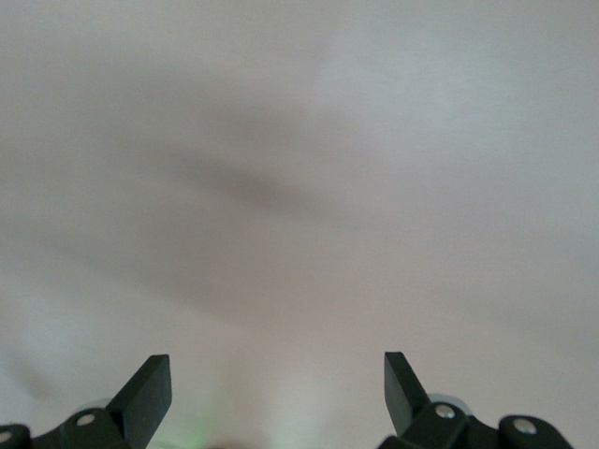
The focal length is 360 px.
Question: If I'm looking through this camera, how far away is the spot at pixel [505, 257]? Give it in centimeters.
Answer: 44.1

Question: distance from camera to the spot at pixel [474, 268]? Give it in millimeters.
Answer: 449

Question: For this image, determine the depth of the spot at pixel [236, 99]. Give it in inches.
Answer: 16.0

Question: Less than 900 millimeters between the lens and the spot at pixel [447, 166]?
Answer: Yes

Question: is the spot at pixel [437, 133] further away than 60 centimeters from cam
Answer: No

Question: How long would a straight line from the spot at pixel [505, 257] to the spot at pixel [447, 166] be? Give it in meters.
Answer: 0.140

